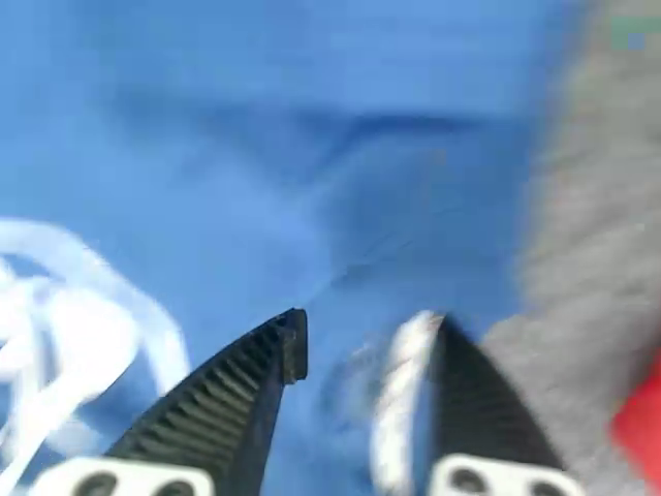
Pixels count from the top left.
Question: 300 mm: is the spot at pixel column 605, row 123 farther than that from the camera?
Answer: No

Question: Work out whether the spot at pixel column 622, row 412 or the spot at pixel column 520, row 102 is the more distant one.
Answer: The spot at pixel column 622, row 412

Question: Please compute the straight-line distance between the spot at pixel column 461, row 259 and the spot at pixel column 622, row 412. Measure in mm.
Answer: 76 mm

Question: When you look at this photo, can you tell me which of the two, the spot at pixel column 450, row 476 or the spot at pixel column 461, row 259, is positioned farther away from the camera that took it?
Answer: The spot at pixel column 461, row 259

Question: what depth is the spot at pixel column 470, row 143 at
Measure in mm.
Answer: 126 mm

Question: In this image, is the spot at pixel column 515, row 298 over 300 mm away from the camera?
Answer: No

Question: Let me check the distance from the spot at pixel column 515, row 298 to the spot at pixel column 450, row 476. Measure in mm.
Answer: 83 mm

